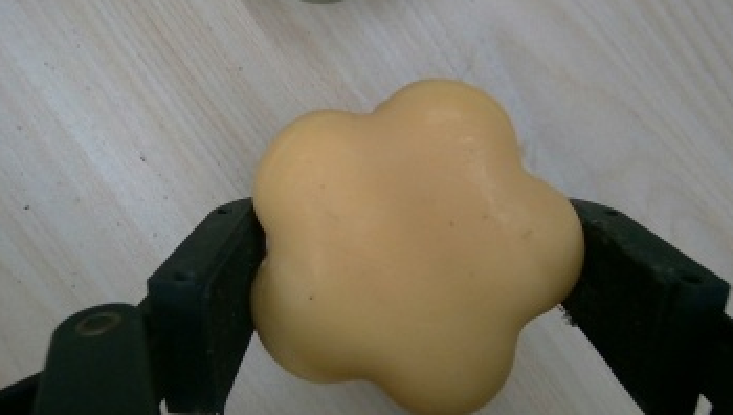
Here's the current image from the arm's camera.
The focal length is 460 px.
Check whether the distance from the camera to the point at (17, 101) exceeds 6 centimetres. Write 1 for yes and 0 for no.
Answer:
1
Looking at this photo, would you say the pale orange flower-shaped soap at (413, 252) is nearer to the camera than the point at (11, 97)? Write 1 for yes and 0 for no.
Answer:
1
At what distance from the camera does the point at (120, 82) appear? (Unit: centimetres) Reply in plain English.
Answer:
In camera coordinates, the point at (120, 82) has a depth of 14.5 centimetres.
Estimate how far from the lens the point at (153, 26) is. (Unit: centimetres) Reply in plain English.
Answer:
The distance between the lens and the point at (153, 26) is 14.6 centimetres.
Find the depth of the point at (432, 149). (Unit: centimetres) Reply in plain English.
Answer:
From where the picture was taken, the point at (432, 149) is about 7.6 centimetres away.
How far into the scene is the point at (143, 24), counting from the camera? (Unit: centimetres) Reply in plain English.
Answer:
From where the picture was taken, the point at (143, 24) is about 14.6 centimetres away.
